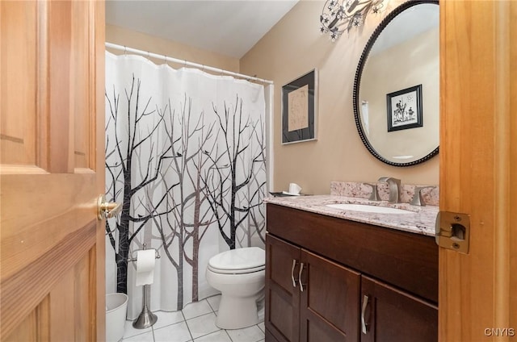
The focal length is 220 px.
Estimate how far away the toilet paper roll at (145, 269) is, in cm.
149.8
